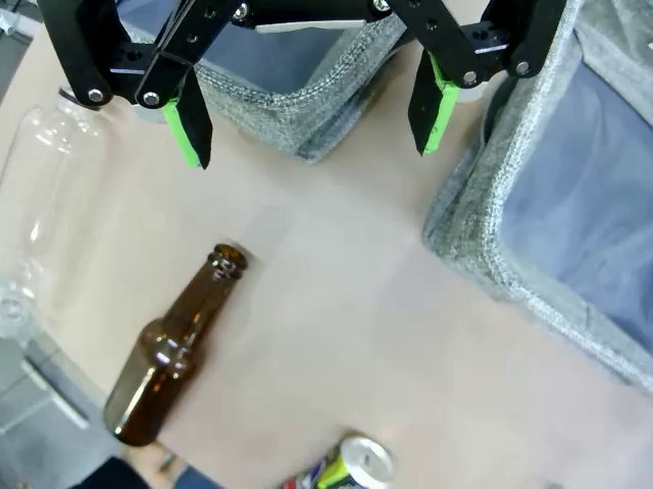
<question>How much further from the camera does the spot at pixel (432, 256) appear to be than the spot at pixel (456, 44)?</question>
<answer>16.6 cm</answer>
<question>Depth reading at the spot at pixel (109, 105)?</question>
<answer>26.9 cm</answer>
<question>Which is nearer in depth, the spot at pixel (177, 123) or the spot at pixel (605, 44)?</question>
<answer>the spot at pixel (177, 123)</answer>
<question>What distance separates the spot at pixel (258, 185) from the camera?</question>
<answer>25.9 cm</answer>
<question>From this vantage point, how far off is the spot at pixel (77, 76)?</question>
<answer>8.1 cm</answer>
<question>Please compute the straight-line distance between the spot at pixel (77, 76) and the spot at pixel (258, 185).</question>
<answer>18.0 cm</answer>
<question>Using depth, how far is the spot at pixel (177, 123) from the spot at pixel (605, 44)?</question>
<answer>29.8 cm</answer>
